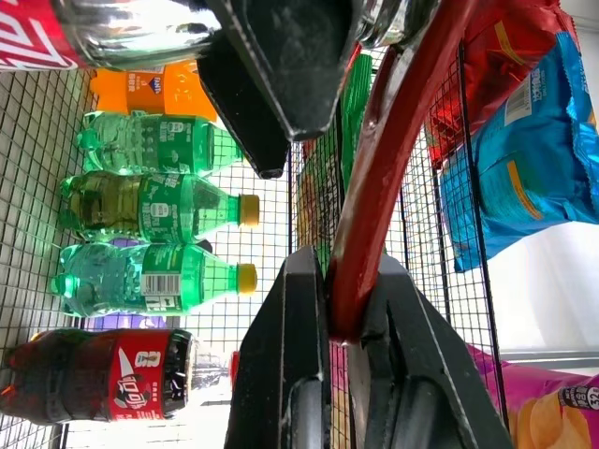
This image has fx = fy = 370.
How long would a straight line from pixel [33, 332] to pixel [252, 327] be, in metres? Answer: around 0.265 m
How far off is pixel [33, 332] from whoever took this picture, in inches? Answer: around 10.2 in
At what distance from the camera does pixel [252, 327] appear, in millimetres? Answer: around 68 mm
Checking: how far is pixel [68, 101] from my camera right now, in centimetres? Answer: around 30.0 cm
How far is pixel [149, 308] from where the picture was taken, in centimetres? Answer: around 28.2 cm
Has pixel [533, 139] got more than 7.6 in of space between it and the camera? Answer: yes
